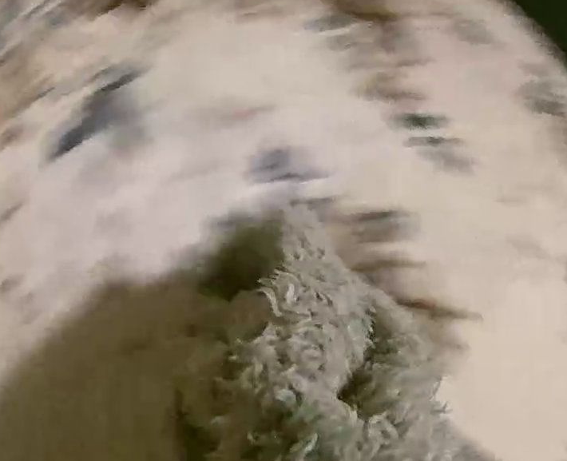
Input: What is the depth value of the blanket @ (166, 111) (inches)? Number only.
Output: 15.1
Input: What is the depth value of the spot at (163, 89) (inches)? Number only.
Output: 15.7
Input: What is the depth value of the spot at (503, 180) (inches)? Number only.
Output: 20.5
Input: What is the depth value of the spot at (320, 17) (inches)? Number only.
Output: 22.5
